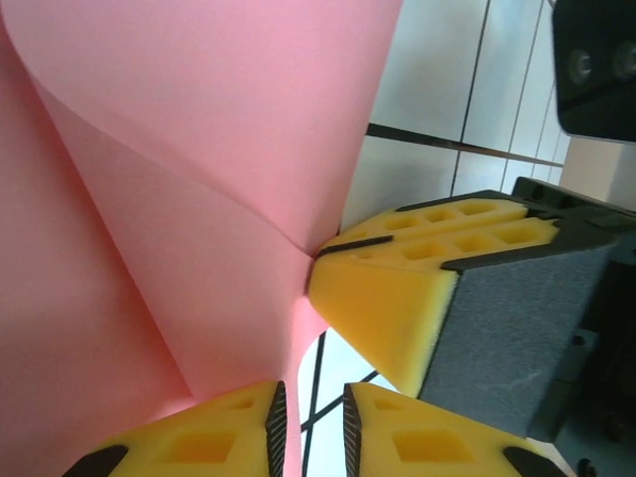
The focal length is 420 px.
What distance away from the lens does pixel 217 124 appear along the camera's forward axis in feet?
0.278

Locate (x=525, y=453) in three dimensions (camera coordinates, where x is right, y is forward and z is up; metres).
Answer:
(0.031, 0.062, -0.032)

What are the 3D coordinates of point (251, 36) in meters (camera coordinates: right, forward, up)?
(-0.014, 0.087, 0.042)

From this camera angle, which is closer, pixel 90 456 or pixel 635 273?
pixel 90 456

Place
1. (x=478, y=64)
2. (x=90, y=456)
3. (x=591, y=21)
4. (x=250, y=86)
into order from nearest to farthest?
(x=90, y=456) → (x=250, y=86) → (x=591, y=21) → (x=478, y=64)

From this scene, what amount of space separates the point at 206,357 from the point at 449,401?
0.198ft

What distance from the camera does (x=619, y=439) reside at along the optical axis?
4.04 inches

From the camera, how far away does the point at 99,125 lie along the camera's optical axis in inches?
2.61

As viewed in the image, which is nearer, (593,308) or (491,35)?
(593,308)

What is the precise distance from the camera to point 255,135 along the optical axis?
0.094m

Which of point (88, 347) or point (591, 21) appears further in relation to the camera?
point (591, 21)

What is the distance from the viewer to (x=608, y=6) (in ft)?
0.365

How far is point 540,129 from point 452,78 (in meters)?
0.216

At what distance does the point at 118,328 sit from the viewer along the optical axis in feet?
0.252

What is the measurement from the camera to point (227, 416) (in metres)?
0.073

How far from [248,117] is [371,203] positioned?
0.212ft

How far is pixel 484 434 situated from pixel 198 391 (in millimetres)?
63

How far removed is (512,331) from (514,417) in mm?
27

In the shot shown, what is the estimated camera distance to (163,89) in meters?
0.074

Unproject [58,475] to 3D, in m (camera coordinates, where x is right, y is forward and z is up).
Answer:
(-0.047, 0.073, -0.043)

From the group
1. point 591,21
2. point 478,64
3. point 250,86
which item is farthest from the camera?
point 478,64

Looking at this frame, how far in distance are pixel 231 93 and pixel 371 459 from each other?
0.072m

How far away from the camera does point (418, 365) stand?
0.099 m
